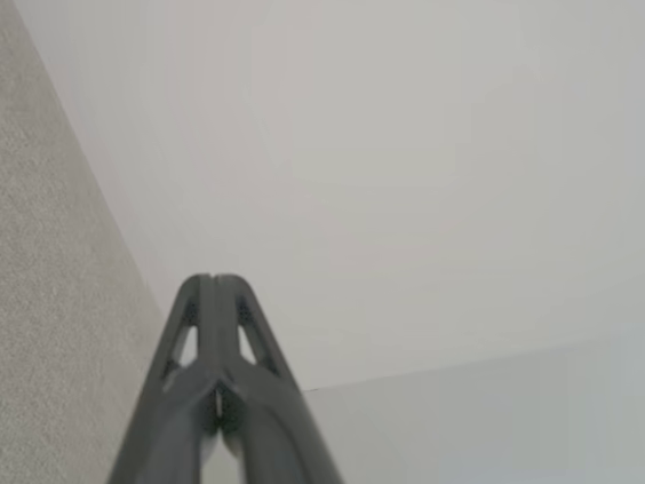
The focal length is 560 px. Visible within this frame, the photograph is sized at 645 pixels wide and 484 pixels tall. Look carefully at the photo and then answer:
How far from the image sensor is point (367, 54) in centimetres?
54.9

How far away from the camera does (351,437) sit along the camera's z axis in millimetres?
977

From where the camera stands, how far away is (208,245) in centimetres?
70.5

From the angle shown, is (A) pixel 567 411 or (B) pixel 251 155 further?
(A) pixel 567 411

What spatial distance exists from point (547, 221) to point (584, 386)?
13.29 inches

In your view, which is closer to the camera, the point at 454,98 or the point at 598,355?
the point at 454,98

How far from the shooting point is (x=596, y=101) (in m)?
0.586

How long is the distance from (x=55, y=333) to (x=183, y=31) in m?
0.352

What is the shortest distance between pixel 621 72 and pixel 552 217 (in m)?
0.177

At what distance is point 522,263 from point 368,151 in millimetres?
249

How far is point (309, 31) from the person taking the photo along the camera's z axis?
0.532m

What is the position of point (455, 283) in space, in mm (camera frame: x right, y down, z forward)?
(164, 49, 755)

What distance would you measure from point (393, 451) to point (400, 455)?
0.059ft

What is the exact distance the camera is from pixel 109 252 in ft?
1.349

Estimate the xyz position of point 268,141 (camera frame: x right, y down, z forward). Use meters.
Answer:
(-0.060, -0.112, 0.613)

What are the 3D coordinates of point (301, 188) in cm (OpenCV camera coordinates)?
(-2.5, -6.4, 65.4)

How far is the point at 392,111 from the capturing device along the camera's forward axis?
592 mm

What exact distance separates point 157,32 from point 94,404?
36.9 cm

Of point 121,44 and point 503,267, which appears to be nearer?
point 121,44

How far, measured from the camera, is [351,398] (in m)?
0.910

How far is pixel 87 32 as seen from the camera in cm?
51.7
